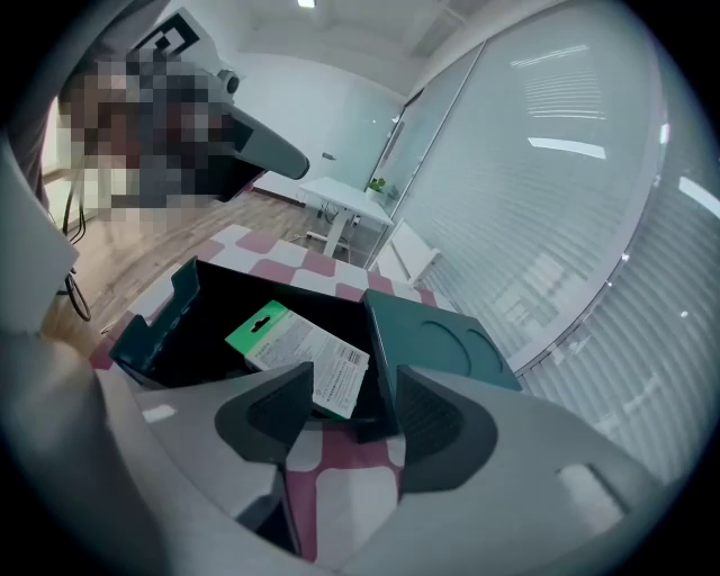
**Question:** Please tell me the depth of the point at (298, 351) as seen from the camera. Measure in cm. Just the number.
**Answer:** 14

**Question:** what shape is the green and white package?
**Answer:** it's a flat rectangle.

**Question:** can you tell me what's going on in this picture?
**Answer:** a gripper is reaching over a table with a checkered cloth, where a dark open container holds a green and white package, in a room with glass walls and blinds.

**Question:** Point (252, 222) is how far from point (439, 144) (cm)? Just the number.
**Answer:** 207

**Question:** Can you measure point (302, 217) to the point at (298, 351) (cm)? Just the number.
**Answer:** 275

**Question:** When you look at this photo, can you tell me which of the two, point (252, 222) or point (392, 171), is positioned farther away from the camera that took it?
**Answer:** point (252, 222)

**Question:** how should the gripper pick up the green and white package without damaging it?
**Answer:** grip it gently by its edges

